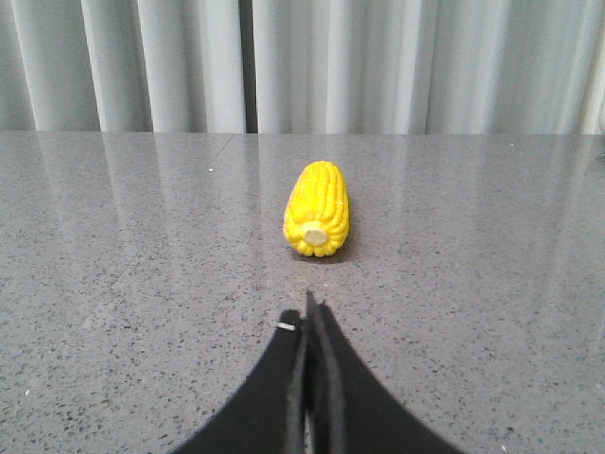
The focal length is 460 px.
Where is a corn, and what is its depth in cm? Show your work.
Pixel: (319, 209)
Edge pixels: (285, 209), (349, 209)
Size in the image = 349 - 285 = 64 px
Real size ≈ 4.9 cm
Depth = focal length × real size / size in the image = 460 × 4.9 / 64 = 35.2 cm
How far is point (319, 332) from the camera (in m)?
0.098
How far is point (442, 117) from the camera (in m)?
0.751
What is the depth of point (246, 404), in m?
0.074
